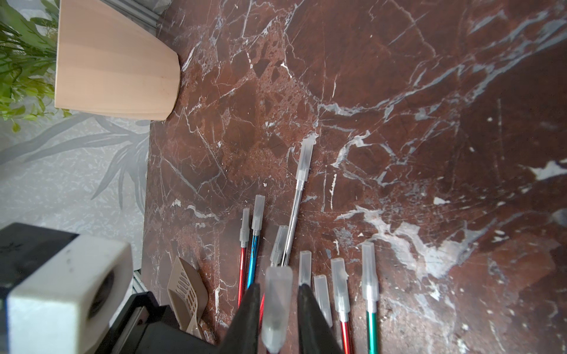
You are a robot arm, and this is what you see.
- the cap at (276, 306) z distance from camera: 8.5cm.
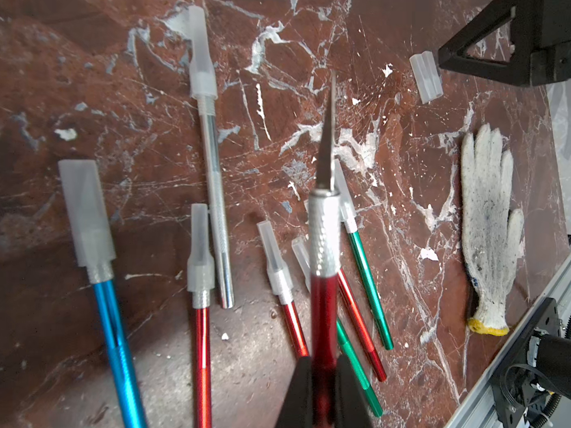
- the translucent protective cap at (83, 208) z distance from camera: 12.2cm.
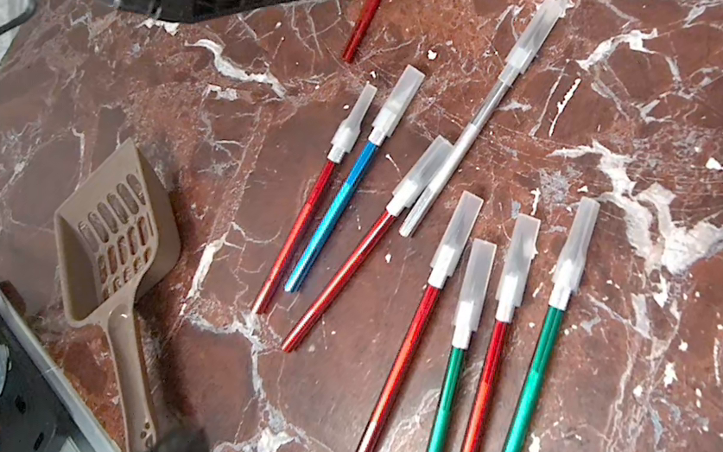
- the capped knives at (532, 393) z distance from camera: 26.5cm.
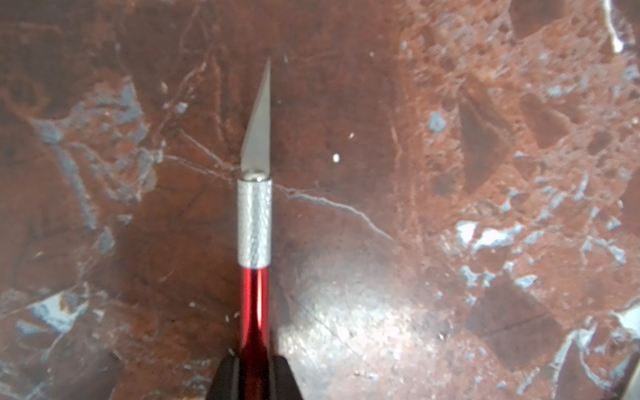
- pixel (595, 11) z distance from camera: 10.1cm.
